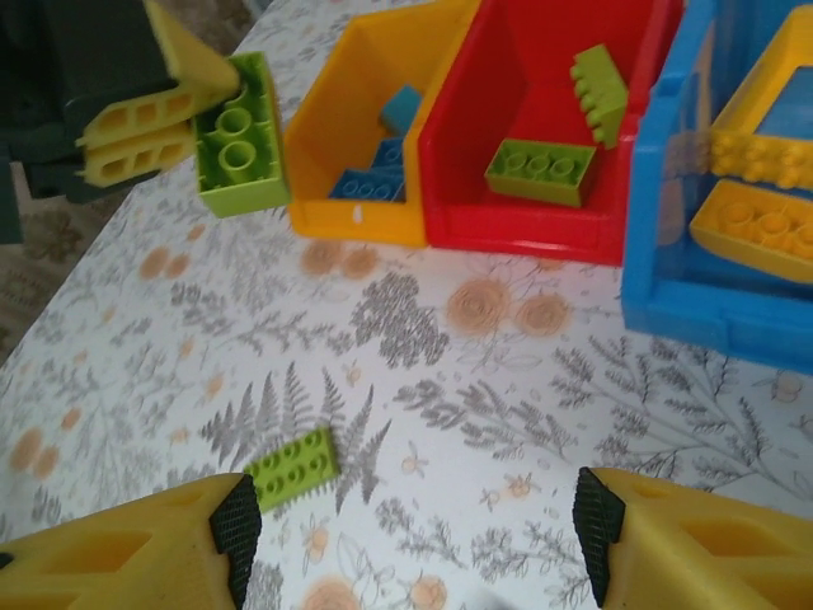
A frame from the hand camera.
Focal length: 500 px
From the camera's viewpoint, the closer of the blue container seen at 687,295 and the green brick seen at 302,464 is the blue container.
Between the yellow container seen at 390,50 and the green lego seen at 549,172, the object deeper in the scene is the yellow container.
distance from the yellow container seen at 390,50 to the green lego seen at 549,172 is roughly 18.2 centimeters
